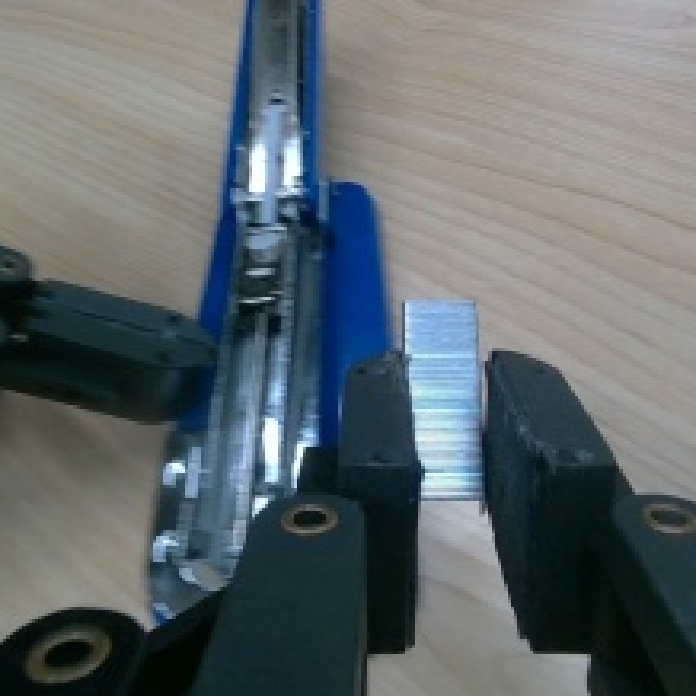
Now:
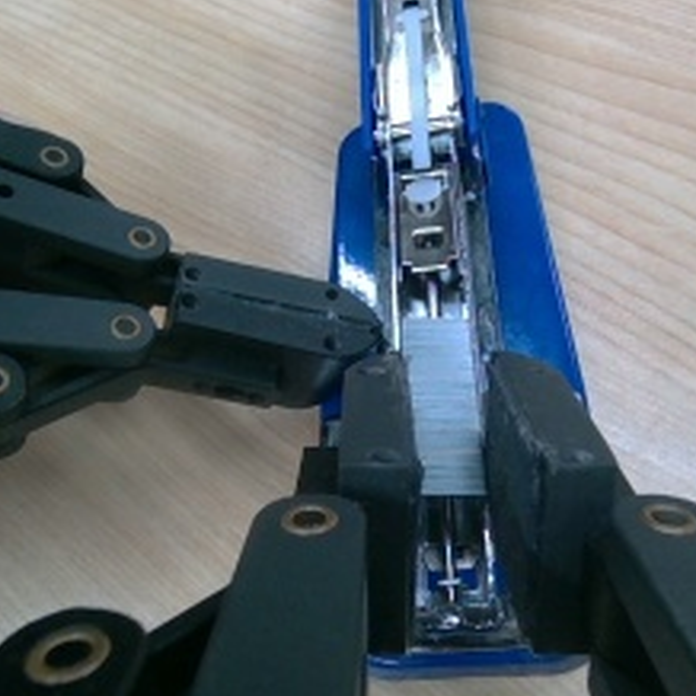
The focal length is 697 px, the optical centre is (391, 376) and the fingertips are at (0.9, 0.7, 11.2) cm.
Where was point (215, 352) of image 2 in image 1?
[64, 361]
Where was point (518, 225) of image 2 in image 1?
[357, 277]
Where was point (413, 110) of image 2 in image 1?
[266, 181]
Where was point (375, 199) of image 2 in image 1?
[228, 252]
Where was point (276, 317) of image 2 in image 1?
[118, 333]
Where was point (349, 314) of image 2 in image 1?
[187, 335]
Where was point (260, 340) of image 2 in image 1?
[101, 350]
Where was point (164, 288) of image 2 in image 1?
[23, 307]
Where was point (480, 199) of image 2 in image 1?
[316, 251]
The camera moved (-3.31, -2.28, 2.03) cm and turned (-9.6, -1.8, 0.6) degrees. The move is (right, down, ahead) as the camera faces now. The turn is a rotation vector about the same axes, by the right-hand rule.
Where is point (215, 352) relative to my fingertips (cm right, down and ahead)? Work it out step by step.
Match in image 1: (64, 361)
Lens distortion: small
Without the rotation = (64, 361) rotated by (9.6, 1.8, -0.6) degrees = (84, 247)
Shift in x = 84 − 215 = -131 px
Pixels from centre = 84 − 391 = -307 px
Depth = (focal length × move right − pixels from centre × move ahead) ÷ shift = (697 × (-3.31) − (-307) × 2.03) ÷ (-131) = (-2307.07 − (-623.21)) ÷ (-131) = -1683.86 ÷ (-131) = 12.9 cm
Right of the camera = (x − centre x) × depth ÷ focal length = (215 − 391) × 12.9 ÷ 697 = -3.3 cm
Down from the camera = (y − centre y) × depth ÷ focal length = (352 − 376) × 12.9 ÷ 697 = -0.4 cm
Offset = (right, down, depth) − fingertips = (-3.3, -0.4, 12.9) − (0.9, 0.7, 11.2) = (-4.2, -1.1, 1.7) cm
Would the fingertips close on that exact spot? no
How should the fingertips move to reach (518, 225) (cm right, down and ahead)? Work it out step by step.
Match in image 1: (357, 277)
Lens distortion: small
Without the rotation = (357, 277) rotated by (9.6, 1.8, -0.6) degrees = (376, 154)
Shift in x = 376 − 518 = -142 px
Pixels from centre = 376 − 391 = -15 px
Depth = (focal length × move right − pixels from centre × move ahead) ÷ shift = (697 × (-3.31) − (-15) × 2.03) ÷ (-142) = (-2307.07 − (-30.45)) ÷ (-142) = -2276.62 ÷ (-142) = 16.0 cm
Right of the camera = (x − centre x) × depth ÷ focal length = (518 − 391) × 16.0 ÷ 697 = 2.9 cm
Down from the camera = (y − centre y) × depth ÷ focal length = (225 − 376) × 16.0 ÷ 697 = -3.5 cm
Offset = (right, down, depth) − fingertips = (2.9, -3.5, 16.0) − (0.9, 0.7, 11.2) = (2.0, -4.2, 4.8) cm
Would the fingertips close on that exact spot? no
